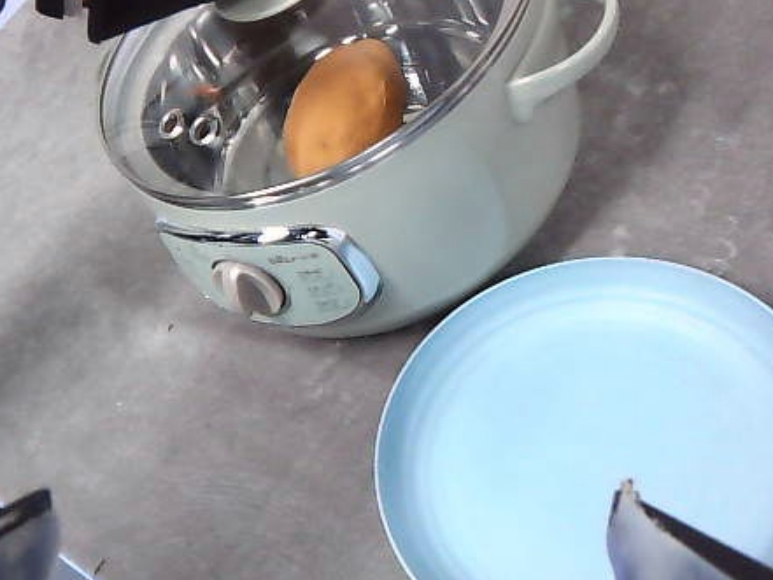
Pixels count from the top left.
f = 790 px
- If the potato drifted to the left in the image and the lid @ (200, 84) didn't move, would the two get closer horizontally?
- yes
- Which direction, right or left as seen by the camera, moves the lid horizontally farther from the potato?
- left
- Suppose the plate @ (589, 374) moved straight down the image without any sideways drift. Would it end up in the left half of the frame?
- no
